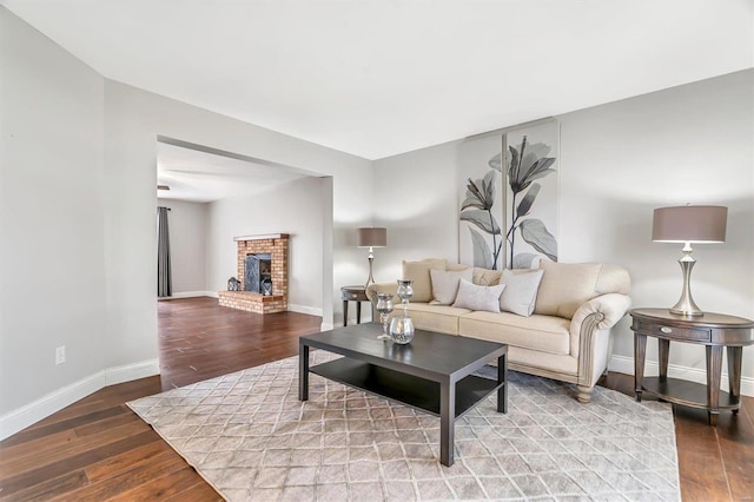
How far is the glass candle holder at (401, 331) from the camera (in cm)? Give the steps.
Endpoints: (401, 314), (401, 344)
Physical span: about 20.2 cm
Apparent span = 344 - 314 = 30 px
Focal length: about 350 px
Distance = focal length * physical span / apparent span = 350 * 20.2 / 30 = 235.7 cm
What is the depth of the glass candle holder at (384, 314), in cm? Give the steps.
Endpoints: (384, 293), (384, 340)
Physical span: about 33.5 cm
Apparent span = 340 - 293 = 47 px
Distance = focal length * physical span / apparent span = 350 * 33.5 / 47 = 249.5 cm
